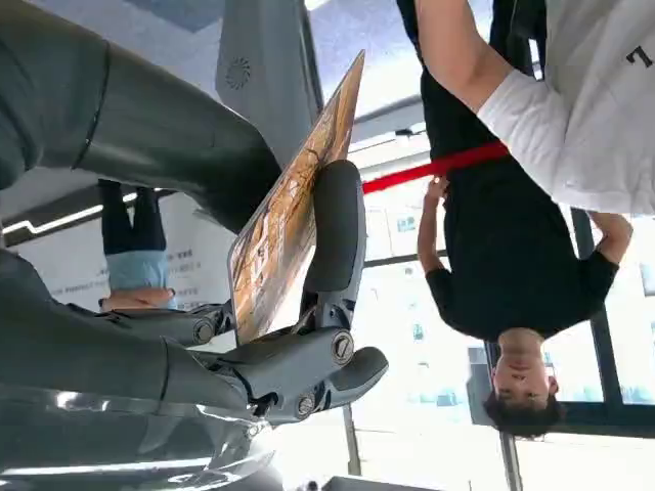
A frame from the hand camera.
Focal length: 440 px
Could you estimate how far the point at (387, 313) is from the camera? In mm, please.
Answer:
3860 millimeters
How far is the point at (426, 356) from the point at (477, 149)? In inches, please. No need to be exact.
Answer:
105 inches
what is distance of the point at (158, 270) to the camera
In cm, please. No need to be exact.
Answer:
261 centimeters
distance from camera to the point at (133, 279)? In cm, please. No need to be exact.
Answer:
253 centimeters
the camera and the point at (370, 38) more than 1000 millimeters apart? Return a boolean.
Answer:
true
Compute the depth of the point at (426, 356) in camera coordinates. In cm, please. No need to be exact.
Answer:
370 centimeters
